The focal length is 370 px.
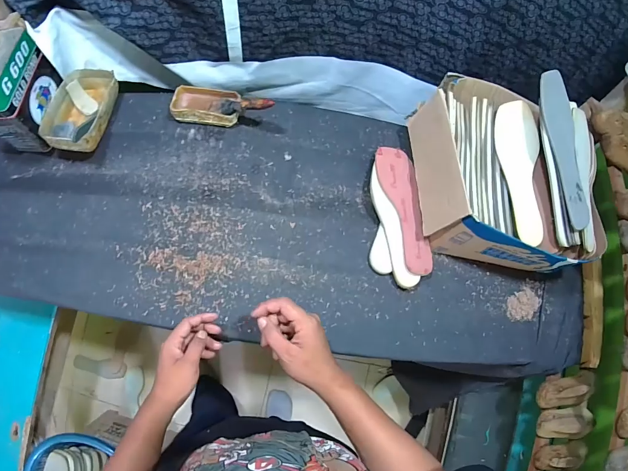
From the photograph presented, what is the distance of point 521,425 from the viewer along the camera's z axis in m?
0.889

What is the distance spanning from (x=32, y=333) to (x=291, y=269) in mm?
713

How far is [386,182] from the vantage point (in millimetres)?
683

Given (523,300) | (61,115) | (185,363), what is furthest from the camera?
(523,300)

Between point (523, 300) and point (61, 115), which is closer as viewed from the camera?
point (61, 115)

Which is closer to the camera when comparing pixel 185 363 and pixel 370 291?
pixel 185 363

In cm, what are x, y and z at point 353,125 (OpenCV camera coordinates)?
(9.0, -22.4, 74.0)

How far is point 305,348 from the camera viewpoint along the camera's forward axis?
453mm

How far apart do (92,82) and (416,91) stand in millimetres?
797

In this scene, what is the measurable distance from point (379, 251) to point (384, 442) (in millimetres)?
330

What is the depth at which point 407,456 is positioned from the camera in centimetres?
41.2

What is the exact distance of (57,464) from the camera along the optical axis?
668 mm

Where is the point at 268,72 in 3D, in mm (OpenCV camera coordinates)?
(-90, -407, 867)

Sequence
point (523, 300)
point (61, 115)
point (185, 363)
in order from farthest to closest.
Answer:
1. point (523, 300)
2. point (61, 115)
3. point (185, 363)

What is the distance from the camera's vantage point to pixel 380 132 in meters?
0.741

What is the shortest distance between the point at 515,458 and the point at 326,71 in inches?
47.07

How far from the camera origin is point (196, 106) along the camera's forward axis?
0.682 m

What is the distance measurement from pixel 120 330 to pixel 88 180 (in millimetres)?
887

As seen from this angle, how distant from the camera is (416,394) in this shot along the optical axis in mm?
1190

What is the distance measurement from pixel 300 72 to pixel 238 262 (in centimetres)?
54.4

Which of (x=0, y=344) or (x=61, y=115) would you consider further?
(x=0, y=344)

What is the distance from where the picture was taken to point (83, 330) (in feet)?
4.359

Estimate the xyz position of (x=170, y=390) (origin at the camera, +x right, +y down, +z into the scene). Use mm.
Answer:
(-187, 209, 441)
